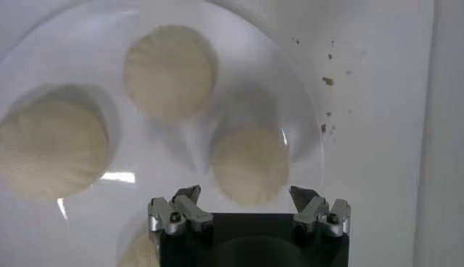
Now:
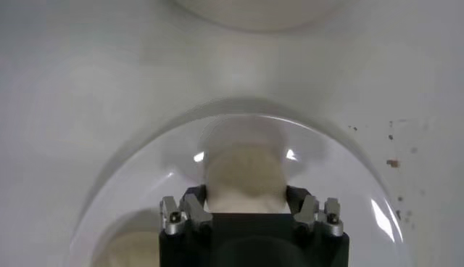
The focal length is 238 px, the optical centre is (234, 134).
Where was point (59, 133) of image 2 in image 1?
out of view
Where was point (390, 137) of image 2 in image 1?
[329, 56]
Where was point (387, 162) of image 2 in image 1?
[323, 78]
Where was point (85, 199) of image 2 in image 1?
out of view
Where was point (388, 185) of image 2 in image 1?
[320, 100]
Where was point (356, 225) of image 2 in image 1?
[283, 130]
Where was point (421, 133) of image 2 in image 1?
[358, 56]
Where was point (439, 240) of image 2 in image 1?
[354, 154]
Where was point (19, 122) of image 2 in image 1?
out of view
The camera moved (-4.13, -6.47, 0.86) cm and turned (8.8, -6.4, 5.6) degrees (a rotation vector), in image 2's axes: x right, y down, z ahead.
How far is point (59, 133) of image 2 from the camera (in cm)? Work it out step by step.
In image 1: out of view, so can't triangulate
Depth ≈ 23.7 cm
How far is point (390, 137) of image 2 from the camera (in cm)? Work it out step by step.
In image 1: (329, 56)
Lens distortion: small
Corrected for the turn = (329, 56) rotated by (-8.8, 6.4, -5.6) degrees = (350, 82)
Parallax in y = 82 - 137 = -55 px
Pixels from centre = 82 - 134 = -52 px
Depth = (focal length * move down - pixels from centre * move ahead) / parallax = (238 * (-6.47) - (-52) * 0.86) / (-55) = (-1539.86 - (-44.72)) / (-55) = -1495.14 / (-55) = 27.2 cm
